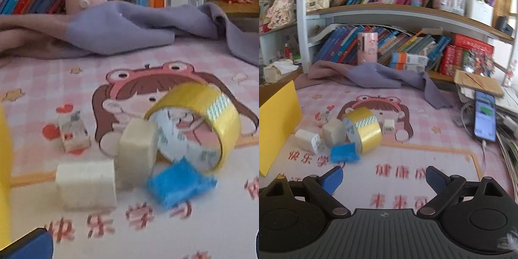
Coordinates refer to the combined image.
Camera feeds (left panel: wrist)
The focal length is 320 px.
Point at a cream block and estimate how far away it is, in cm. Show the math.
Position in the image: (135, 151)
Endpoints: (136, 118), (136, 186)
Size in the image = 186 − 118 = 68 px
Actual size ≈ 6.6 cm
Depth = focal length × actual size / size in the image = 320 × 6.6 / 68 = 31.1 cm
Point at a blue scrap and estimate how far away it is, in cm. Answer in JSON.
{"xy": [179, 185], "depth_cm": 29.5}
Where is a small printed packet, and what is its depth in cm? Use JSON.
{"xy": [75, 133], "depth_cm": 35.3}
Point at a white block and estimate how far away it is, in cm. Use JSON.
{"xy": [87, 185], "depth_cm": 26.8}
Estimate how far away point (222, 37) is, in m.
0.58
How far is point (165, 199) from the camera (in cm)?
28.5
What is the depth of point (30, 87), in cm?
46.3
